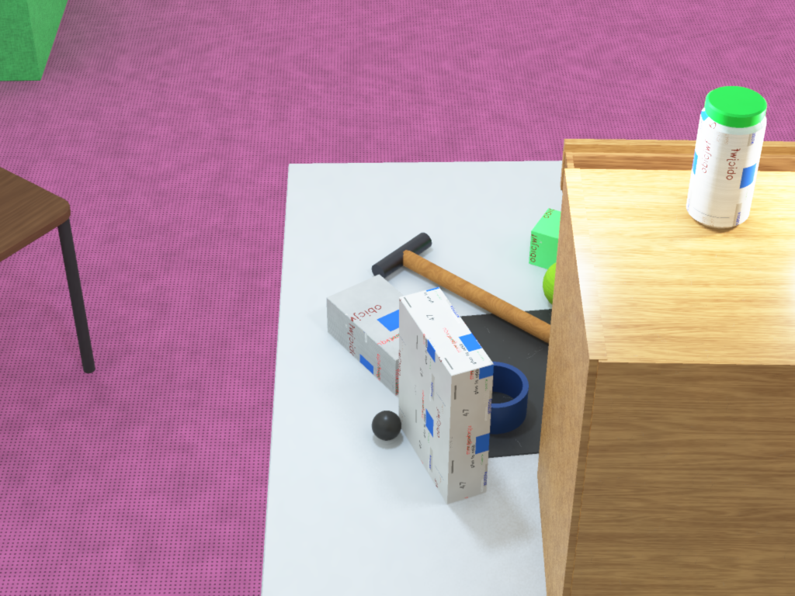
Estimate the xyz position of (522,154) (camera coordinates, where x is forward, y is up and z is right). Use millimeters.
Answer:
(4035, 403, 351)

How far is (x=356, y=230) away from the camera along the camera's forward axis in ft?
7.455

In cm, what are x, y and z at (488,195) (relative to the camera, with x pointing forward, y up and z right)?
(234.9, 16.9, 15.0)

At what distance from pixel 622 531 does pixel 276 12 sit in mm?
3511

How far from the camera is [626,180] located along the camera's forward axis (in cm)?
154.0

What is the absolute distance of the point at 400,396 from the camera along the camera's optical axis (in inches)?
74.36

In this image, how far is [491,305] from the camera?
2.089 m

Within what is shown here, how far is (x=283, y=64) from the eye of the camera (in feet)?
14.543

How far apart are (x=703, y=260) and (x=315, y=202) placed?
3.311ft

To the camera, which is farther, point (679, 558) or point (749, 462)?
point (679, 558)

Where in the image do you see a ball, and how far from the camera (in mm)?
(386,425), 1876 mm

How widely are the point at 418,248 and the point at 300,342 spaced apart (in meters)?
0.261

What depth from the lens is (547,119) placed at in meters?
4.184

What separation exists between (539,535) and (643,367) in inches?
20.35

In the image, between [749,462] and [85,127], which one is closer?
[749,462]

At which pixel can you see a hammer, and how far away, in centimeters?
(457, 285), 212.2 centimeters

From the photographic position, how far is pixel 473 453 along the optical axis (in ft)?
5.819

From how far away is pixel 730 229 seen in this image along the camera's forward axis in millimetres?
1470

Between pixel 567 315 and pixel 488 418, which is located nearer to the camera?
pixel 567 315
